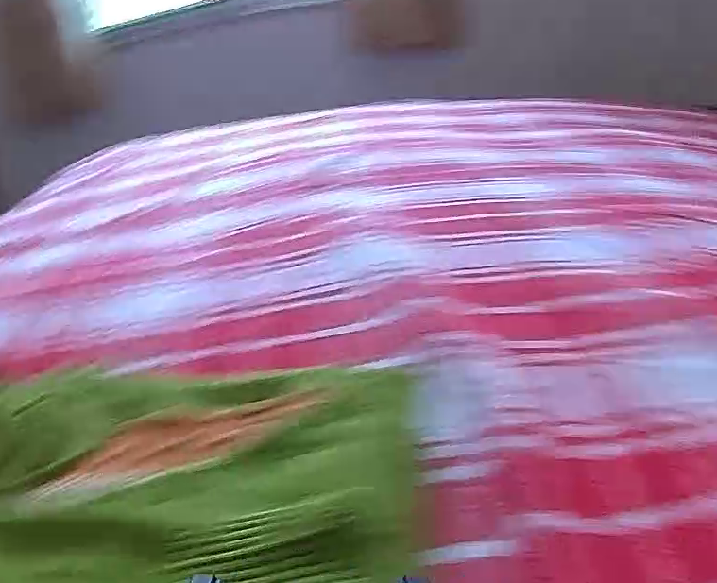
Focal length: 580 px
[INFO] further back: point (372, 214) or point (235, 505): point (372, 214)
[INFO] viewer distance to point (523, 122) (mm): 942
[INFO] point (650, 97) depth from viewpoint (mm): 1925
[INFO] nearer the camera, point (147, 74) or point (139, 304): point (139, 304)
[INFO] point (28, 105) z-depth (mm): 1813
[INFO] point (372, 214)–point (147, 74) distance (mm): 1769
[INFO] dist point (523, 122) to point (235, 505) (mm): 892
